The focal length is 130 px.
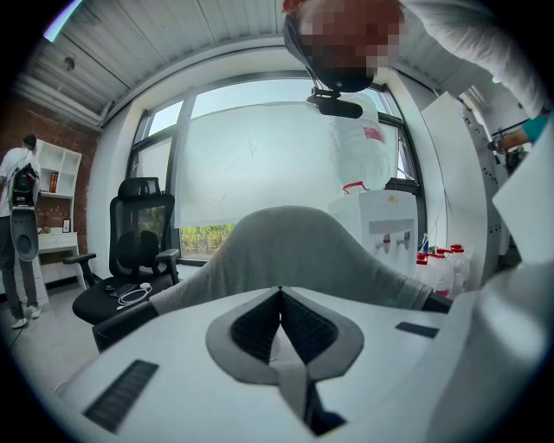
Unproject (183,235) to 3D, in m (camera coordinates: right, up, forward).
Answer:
(-0.956, -0.137, 1.169)

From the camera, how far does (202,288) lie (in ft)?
0.788

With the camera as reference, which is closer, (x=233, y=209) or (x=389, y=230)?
(x=389, y=230)

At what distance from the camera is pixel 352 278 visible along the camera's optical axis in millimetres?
251

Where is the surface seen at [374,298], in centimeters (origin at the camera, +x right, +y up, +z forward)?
(20.0, -15.6, 21.0)

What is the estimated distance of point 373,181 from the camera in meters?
0.454

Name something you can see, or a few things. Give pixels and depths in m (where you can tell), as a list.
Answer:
- white water dispenser (384, 229)
- big window (260, 164)
- grey backrest (298, 251): 0.311 m
- person (8, 251)
- black office chair (130, 259)
- brick wall (35, 130)

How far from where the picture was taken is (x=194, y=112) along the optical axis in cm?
113.7

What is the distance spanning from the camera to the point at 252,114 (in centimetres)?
108.9

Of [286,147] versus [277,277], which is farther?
[286,147]

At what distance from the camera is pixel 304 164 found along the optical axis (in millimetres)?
1064

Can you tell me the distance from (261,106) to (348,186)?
4.185 feet

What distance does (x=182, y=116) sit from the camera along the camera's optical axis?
1040 mm

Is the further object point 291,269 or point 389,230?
point 389,230

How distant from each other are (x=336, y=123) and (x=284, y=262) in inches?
24.03

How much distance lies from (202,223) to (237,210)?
14.60 inches

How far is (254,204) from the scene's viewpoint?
109.3cm

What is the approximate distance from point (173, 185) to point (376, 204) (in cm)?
156.8
